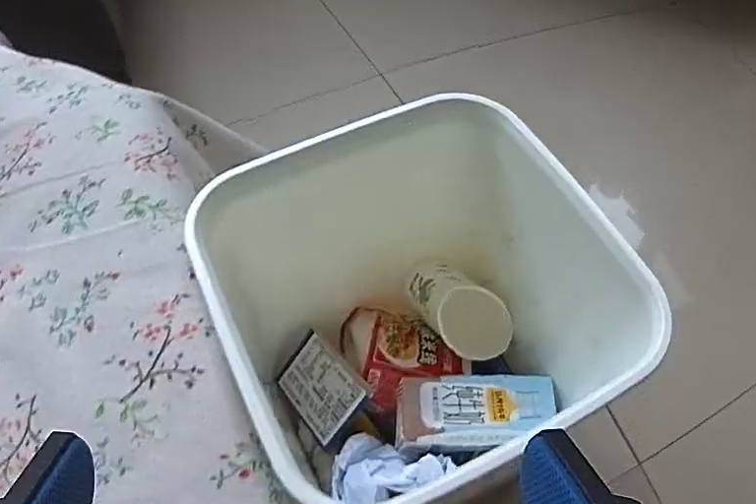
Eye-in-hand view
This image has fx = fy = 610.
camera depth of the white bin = 41.9 centimeters
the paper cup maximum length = 9.9 centimeters
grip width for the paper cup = 4.9 centimeters
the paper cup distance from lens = 45.3 centimeters
